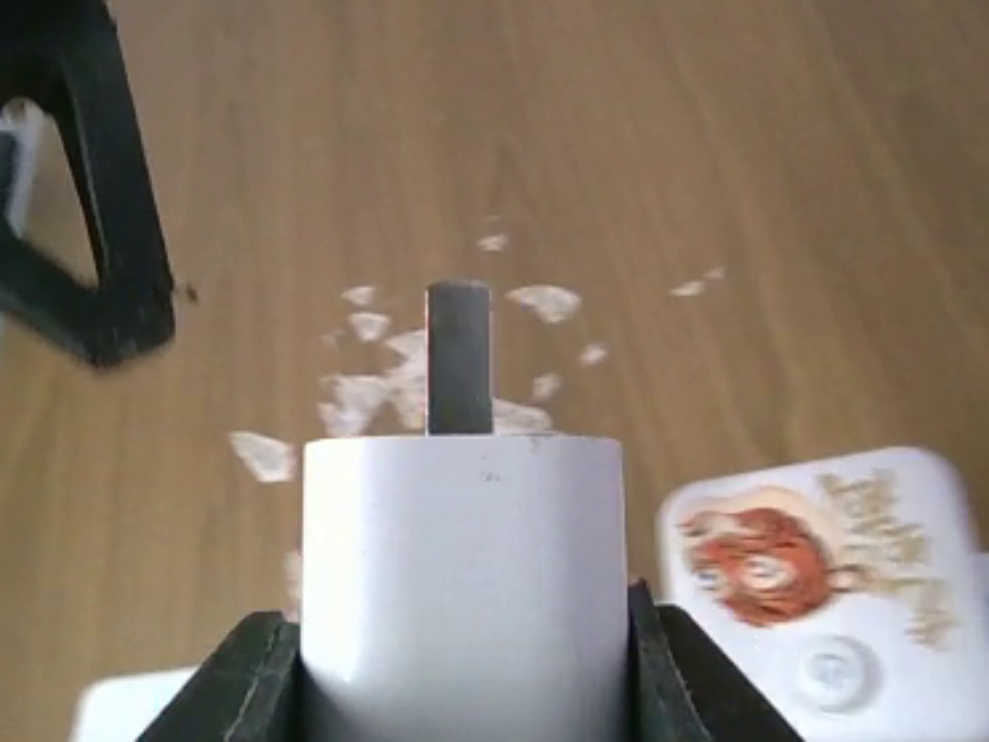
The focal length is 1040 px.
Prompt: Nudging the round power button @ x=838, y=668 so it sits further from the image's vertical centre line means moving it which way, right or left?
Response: right

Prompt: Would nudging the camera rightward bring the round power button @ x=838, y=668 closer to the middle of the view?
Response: yes

